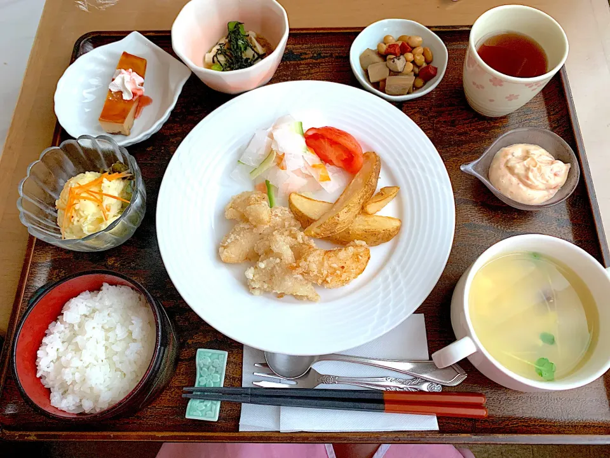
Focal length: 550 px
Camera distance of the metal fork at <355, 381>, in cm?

~41.1 centimetres

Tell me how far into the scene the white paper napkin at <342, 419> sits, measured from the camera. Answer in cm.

~40.8 centimetres

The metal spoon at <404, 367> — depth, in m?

~0.414 metres

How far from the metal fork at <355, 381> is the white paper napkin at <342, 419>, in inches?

~1.2 inches

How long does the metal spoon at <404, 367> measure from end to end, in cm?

~15.2 centimetres

